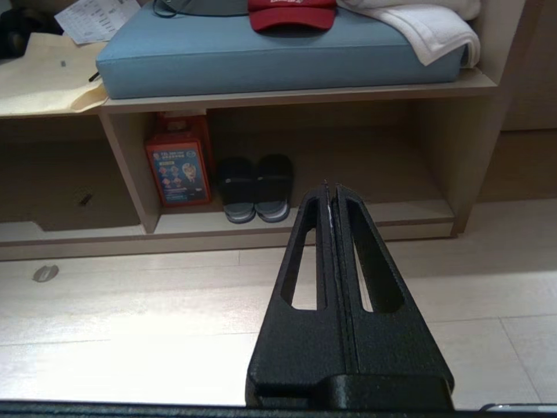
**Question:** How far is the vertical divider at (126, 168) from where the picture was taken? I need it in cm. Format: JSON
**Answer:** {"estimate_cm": 85.0}

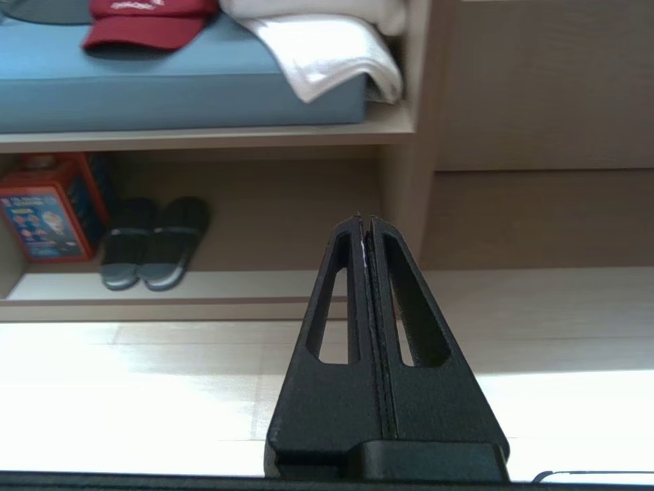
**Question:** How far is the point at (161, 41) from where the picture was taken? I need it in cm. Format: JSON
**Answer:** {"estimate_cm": 61.9}

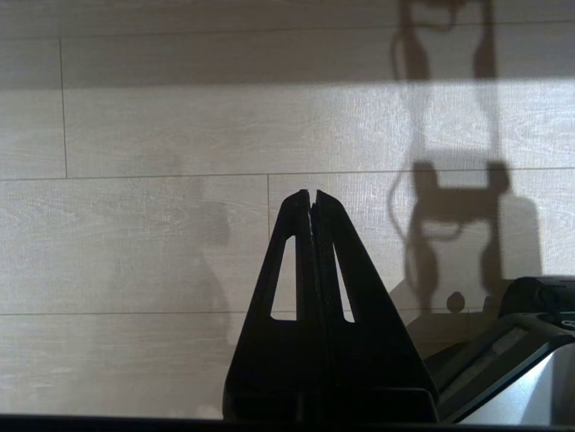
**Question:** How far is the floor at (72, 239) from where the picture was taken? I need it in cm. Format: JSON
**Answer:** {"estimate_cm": 55.3}

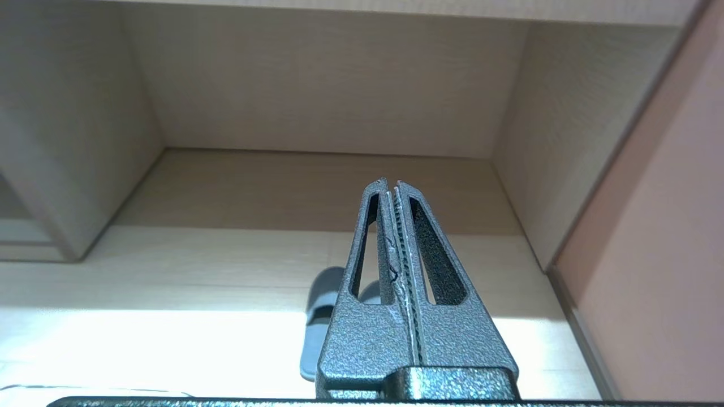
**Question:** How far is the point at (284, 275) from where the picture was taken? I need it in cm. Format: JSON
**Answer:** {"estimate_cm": 91.1}

